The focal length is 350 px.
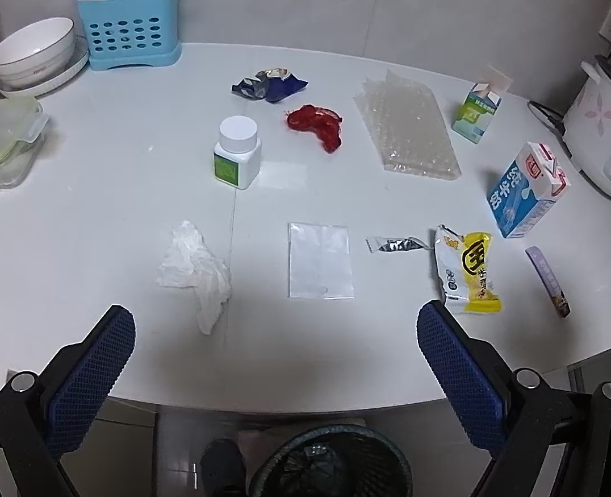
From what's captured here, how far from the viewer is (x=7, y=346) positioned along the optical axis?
0.747ft

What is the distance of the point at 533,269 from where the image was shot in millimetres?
380

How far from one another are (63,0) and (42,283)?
49.1cm

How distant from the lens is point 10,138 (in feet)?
0.89

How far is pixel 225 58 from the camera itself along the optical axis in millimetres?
497

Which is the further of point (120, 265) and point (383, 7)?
point (383, 7)

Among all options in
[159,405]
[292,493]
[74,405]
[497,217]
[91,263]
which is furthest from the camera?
[292,493]

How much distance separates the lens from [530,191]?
0.34 metres

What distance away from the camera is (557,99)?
61.8 cm

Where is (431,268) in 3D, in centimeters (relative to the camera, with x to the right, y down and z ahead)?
(13.4, 2.3, 35.5)

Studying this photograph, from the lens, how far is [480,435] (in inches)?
2.74

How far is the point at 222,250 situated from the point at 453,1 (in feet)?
1.82

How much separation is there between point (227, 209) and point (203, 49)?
0.34 metres

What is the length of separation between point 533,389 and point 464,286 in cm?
28.4

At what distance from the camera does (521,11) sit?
44.7 centimetres

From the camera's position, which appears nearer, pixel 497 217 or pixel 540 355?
pixel 540 355

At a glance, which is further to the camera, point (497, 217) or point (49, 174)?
point (497, 217)

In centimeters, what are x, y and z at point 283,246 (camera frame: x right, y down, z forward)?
(-2.2, -0.2, 33.8)

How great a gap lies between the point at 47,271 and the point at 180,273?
5.51 inches

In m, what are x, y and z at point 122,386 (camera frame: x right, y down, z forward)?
(-0.146, 0.118, 0.244)

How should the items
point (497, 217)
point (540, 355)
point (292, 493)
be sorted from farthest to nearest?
point (292, 493)
point (497, 217)
point (540, 355)

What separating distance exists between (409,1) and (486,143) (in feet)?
0.88

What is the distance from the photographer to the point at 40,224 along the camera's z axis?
0.30 m
